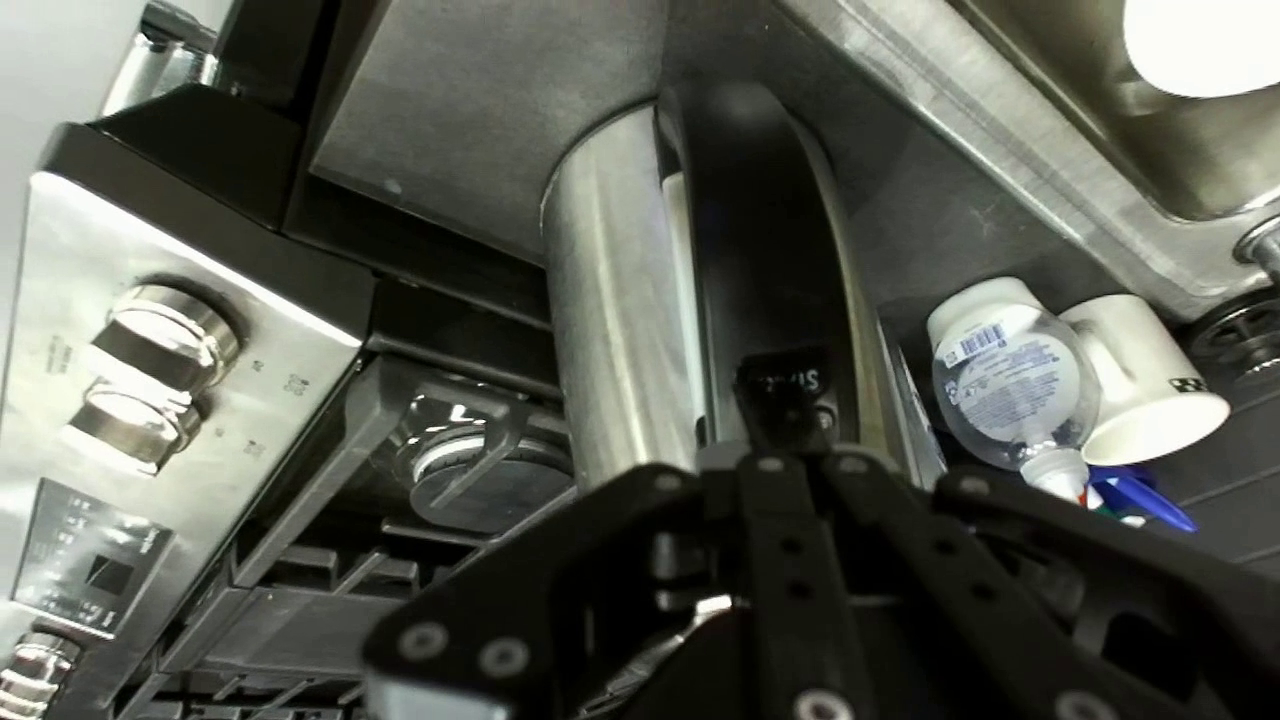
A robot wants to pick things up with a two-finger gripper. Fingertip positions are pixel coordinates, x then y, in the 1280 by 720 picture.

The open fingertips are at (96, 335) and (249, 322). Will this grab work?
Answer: Yes

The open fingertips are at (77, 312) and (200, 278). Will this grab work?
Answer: No

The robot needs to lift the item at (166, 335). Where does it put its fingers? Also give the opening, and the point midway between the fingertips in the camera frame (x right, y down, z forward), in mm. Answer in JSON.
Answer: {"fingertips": [[69, 296], [274, 352]], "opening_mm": 85, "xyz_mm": [-202, -15, 318]}

